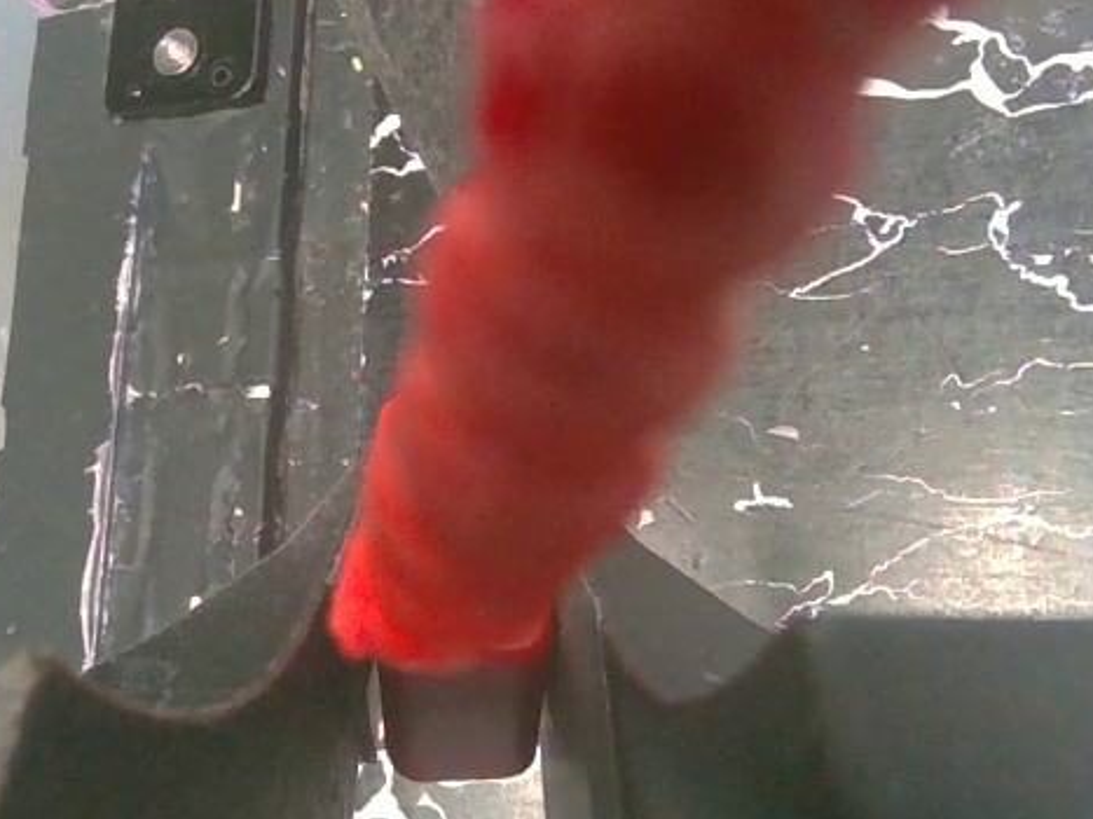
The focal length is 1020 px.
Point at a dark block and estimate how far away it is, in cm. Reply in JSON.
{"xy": [455, 721], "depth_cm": 10.5}
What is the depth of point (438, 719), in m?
0.104
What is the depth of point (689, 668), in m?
0.070
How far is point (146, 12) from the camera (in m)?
0.413
